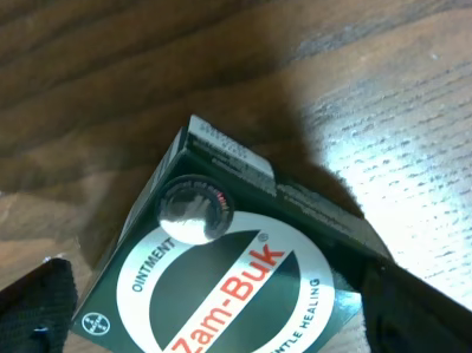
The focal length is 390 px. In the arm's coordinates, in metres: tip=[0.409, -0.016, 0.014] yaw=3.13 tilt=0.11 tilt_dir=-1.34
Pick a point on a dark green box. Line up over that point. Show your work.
Dark green box: pixel (249, 292)
Where the gripper would land: (204, 276)
Gap right in the picture ≈ 0.012 m
Gap up in the picture ≈ -0.005 m
Picture right, in the arm's axes = (cos(yaw), sin(yaw)) = (cos(3.13), sin(3.13)) = (-1.000, 0.012)
Picture up, in the arm's axes = (-sin(yaw), cos(yaw)) = (-0.012, -1.000)
Move = gap right × picture right + gap up × picture up = 0.012 × (-1.000, 0.012) + (-0.005) × (-0.012, -1.000) = (-0.012, 0.005) m
Goal = tip + move = (0.409, -0.016) + (-0.012, 0.005) = (0.397, -0.011) m
Length of the move = √((-0.012)² + 0.005²) = 0.013 m
Lined up to begin with (within 0.02 m)? 0.013 < 0.02, so yes
